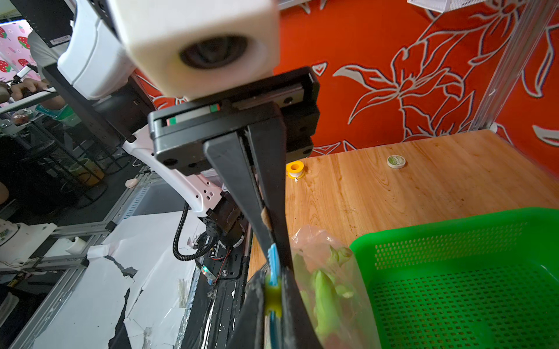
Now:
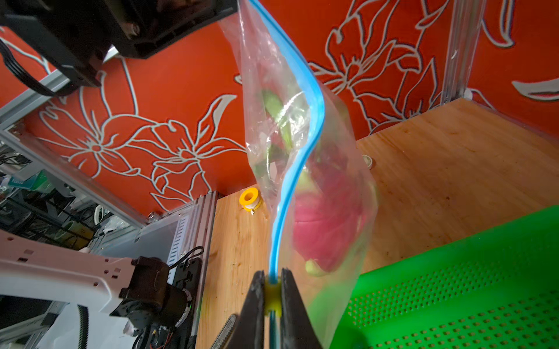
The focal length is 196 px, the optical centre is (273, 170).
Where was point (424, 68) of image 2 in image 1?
[464, 97]
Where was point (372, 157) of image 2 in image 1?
[405, 159]
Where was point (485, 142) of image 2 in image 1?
[499, 166]
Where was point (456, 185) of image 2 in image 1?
[470, 192]
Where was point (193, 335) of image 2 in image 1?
[246, 255]
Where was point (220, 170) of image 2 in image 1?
hidden
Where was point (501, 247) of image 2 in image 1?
[498, 228]
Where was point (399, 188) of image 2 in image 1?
[424, 186]
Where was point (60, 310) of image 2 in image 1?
[118, 222]
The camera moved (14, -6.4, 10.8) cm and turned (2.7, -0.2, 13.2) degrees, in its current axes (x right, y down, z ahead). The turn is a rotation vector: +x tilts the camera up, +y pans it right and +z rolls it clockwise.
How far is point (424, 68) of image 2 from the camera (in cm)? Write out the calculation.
Match in image 1: (464, 97)
Lens distortion: small, but non-square pixels can throw off triangulation
Depth ≈ 48.9 cm
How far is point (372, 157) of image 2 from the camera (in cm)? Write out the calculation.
Match in image 1: (405, 159)
Lens distortion: small
Corrected for the turn = (405, 159) rotated by (-2.7, 0.2, -13.2) degrees = (400, 138)
Disparity in x = 400 − 372 = 28 px
Pixels from centre = 400 − 273 = 127 px
Depth = (focal length × move right − pixels from centre × move ahead) ÷ disparity = (196 × 14 − 127 × 10.8) ÷ 28 = (2744 − 1371.6) ÷ 28 = 1372.4 ÷ 28 = 49.0 cm
